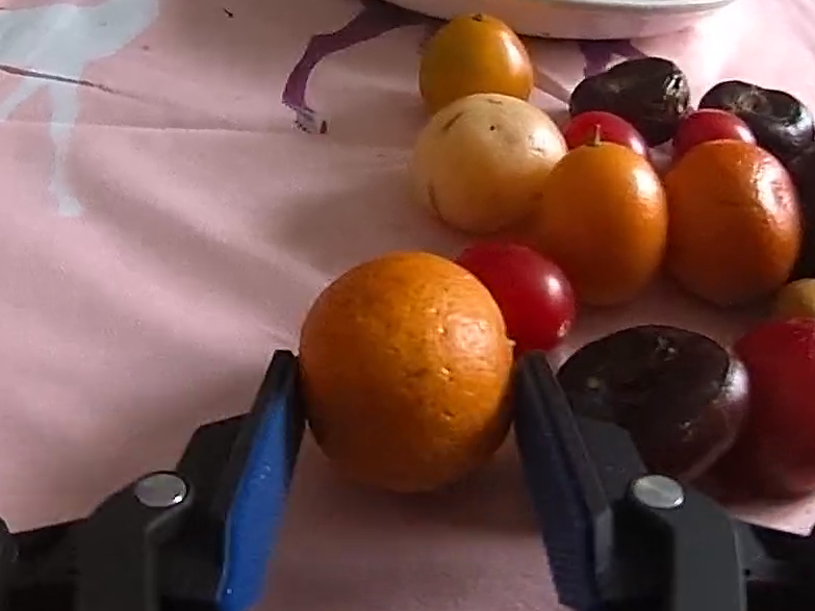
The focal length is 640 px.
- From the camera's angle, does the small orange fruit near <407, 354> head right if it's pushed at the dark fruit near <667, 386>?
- yes
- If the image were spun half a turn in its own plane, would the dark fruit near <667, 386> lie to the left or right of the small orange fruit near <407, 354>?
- left
